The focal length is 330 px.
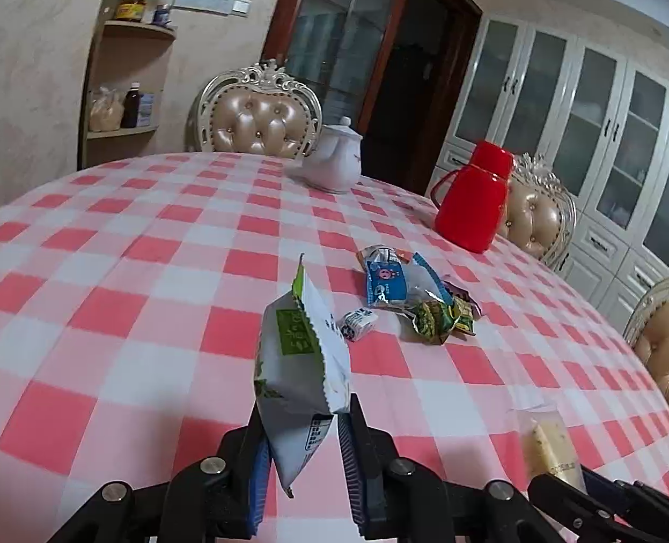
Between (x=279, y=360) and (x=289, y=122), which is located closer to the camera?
(x=279, y=360)

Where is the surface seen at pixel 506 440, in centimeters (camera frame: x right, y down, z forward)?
(14.1, 12.8, 21.2)

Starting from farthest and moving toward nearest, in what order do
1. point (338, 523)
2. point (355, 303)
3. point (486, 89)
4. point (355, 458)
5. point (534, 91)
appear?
point (486, 89), point (534, 91), point (355, 303), point (338, 523), point (355, 458)

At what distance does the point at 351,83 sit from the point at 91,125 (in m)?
1.421

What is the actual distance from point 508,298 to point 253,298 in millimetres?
411

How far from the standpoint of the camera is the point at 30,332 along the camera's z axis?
16.2cm

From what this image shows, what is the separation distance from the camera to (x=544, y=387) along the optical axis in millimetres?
293

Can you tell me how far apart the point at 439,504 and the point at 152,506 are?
68 millimetres

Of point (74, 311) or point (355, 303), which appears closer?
point (74, 311)

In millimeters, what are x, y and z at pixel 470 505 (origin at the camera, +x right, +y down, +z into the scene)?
(35, 55, 60)

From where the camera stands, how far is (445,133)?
7.234ft

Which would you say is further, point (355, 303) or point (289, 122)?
point (289, 122)

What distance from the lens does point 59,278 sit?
0.222 metres

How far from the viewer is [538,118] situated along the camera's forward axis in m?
1.658

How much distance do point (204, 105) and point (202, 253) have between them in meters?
1.062

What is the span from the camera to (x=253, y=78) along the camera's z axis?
118.7 centimetres

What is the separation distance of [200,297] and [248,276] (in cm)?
6.1

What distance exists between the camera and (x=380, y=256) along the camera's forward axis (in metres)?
0.396

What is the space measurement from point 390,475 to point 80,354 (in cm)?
20.8

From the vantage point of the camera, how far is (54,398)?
13.2 cm

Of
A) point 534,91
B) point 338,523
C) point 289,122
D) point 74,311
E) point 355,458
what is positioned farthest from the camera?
point 534,91

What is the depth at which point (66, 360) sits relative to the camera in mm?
158

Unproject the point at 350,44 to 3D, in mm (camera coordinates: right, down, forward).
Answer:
(120, -1289, 1547)
